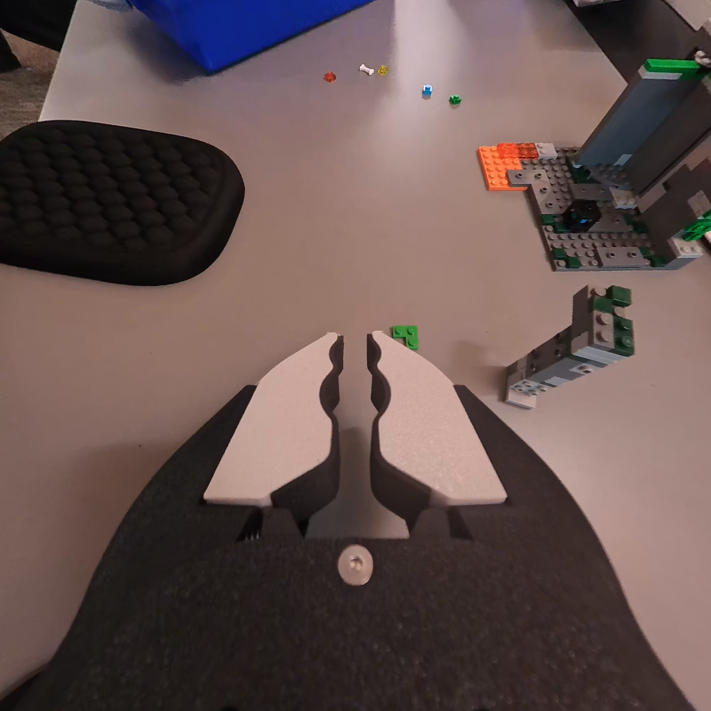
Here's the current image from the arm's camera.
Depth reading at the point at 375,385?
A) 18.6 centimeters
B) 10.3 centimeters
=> B
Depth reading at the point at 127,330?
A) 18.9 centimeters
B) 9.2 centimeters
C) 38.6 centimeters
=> A
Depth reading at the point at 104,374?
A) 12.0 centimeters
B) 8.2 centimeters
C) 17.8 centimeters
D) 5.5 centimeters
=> C
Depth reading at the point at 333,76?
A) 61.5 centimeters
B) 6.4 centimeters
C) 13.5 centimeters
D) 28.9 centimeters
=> D
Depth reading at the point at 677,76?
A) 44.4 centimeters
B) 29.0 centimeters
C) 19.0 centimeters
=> C
